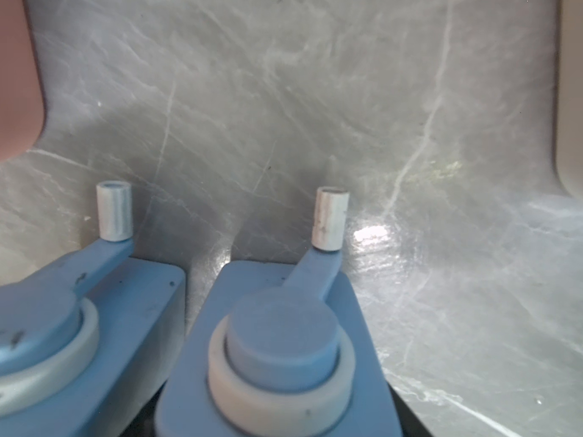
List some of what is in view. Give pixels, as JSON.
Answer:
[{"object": "blue sharpener", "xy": [277, 358]}]

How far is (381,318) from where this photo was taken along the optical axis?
0.136 meters

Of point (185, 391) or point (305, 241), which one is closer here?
point (185, 391)

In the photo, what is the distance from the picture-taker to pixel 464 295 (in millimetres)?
131

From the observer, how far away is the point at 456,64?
103 millimetres

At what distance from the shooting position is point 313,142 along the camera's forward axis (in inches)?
4.39

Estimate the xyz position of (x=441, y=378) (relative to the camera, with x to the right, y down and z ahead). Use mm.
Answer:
(75, 75, 146)

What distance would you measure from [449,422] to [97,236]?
19.9cm

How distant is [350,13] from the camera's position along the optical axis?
0.098 meters

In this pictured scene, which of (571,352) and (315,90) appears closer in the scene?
(315,90)

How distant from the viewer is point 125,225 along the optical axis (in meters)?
0.106

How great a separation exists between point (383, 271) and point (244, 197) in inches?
2.68

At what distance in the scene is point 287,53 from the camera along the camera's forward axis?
4.03 inches

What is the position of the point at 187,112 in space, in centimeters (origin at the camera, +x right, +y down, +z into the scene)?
(-4.0, -3.8, 10.9)

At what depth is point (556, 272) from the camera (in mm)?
127

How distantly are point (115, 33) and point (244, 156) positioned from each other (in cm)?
6.1

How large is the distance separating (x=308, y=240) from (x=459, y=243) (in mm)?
63

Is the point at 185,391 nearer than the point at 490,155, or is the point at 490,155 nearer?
the point at 185,391
